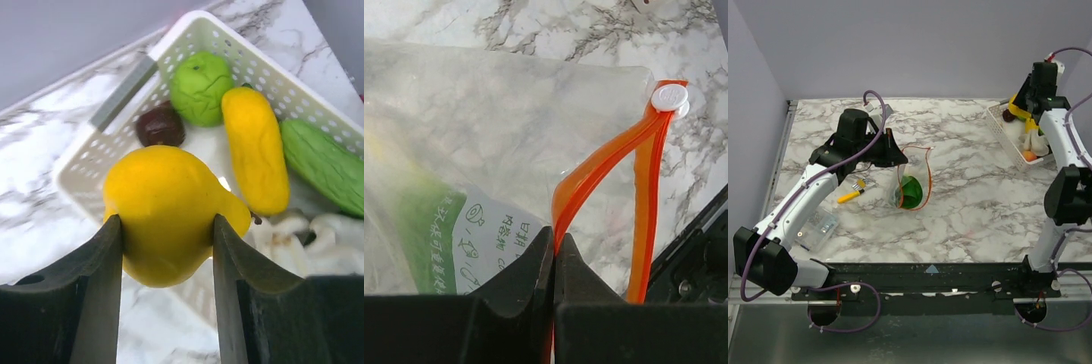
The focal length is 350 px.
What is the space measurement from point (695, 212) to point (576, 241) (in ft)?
0.829

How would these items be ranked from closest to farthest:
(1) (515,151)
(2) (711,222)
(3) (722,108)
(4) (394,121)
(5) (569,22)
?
1. (4) (394,121)
2. (1) (515,151)
3. (5) (569,22)
4. (2) (711,222)
5. (3) (722,108)

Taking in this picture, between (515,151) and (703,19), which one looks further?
(703,19)

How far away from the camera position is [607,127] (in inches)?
18.87

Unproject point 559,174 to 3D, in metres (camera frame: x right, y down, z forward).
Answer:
(0.018, -0.009, 0.434)

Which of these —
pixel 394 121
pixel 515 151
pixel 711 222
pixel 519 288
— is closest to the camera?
pixel 519 288

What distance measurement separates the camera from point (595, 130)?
0.467 m

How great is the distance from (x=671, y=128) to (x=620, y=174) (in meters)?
0.137

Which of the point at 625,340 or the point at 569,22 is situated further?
the point at 569,22

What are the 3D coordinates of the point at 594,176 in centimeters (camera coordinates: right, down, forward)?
(1.9, -0.2, 13.6)

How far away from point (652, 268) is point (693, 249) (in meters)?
0.090

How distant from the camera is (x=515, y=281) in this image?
88 mm

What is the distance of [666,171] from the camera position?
1.765 ft

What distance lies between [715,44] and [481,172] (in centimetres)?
51.7

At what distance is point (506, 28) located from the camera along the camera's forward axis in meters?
0.408

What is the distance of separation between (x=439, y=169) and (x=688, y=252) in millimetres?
402

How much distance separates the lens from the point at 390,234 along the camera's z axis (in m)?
0.316

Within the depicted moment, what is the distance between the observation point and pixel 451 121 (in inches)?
14.47

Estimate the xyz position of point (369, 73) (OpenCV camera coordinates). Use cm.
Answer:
(-16.0, -9.8, 33.2)

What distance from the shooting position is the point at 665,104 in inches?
5.75

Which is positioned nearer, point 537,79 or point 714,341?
point 714,341

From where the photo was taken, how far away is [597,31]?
1.574 feet

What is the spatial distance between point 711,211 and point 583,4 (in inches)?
15.50
